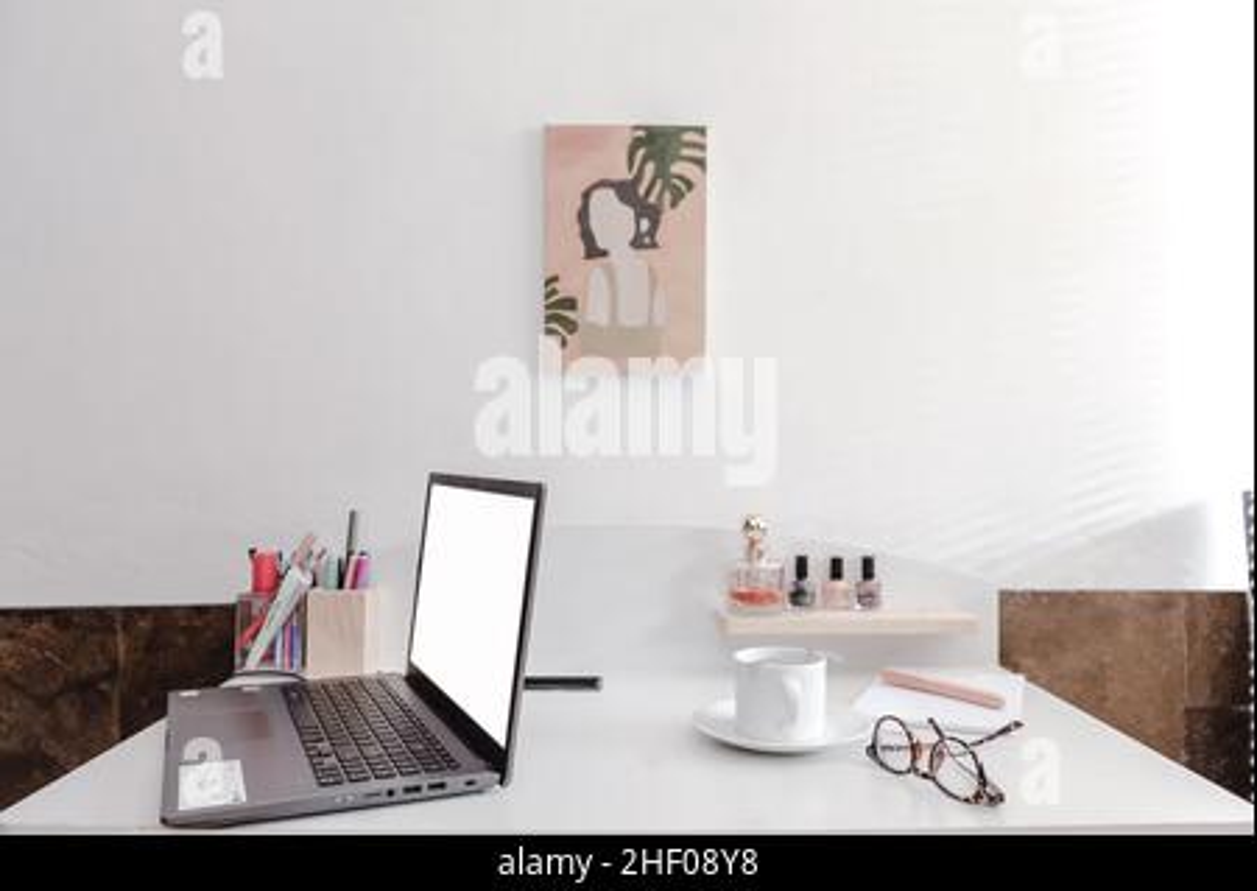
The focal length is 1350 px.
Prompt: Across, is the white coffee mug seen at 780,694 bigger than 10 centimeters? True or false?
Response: false

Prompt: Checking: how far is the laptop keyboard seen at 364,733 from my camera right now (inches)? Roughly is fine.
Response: 43 inches

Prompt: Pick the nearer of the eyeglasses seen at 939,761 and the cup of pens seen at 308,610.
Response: the eyeglasses

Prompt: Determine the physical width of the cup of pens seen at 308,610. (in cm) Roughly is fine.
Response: 15 centimeters

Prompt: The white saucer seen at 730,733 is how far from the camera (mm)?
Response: 1093 millimeters

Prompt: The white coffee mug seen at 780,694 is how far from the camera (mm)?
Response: 1068 millimeters

